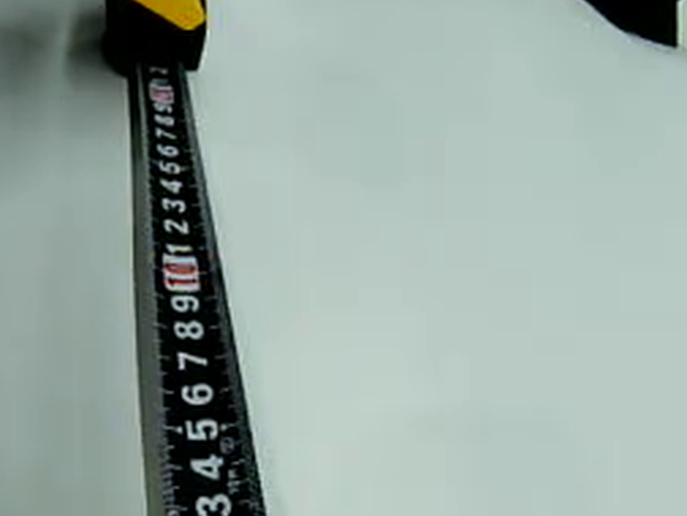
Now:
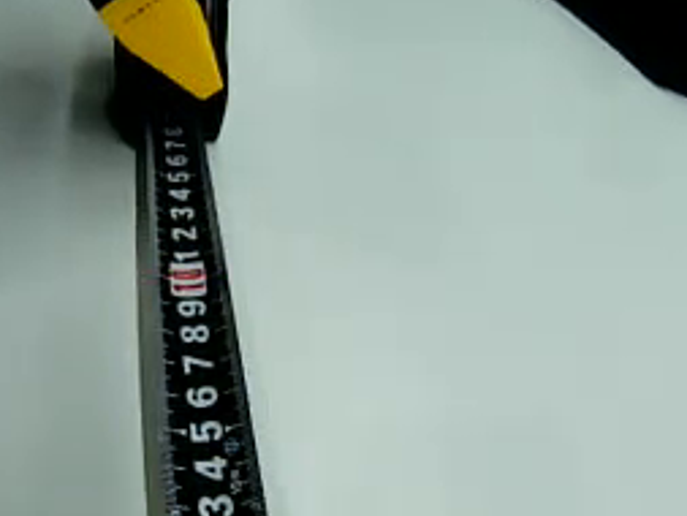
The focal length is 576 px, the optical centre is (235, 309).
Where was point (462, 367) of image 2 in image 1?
[425, 255]
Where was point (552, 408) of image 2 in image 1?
[512, 293]
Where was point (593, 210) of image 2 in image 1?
[554, 133]
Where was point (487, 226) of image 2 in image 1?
[450, 142]
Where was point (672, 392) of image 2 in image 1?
[632, 289]
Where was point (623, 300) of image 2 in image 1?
[582, 208]
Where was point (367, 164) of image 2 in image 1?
[339, 90]
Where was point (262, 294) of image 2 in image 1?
[240, 194]
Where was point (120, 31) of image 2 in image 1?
out of view
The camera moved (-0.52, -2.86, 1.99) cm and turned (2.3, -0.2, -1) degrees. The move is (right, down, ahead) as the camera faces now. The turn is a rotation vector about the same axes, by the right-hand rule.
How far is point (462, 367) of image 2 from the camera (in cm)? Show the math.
Same point in image 1: (425, 255)
Lens distortion: too large to triangulate
Depth ≈ 17.3 cm
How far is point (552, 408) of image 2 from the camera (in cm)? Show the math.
Same point in image 1: (512, 293)
Lens distortion: too large to triangulate
Depth ≈ 16.6 cm
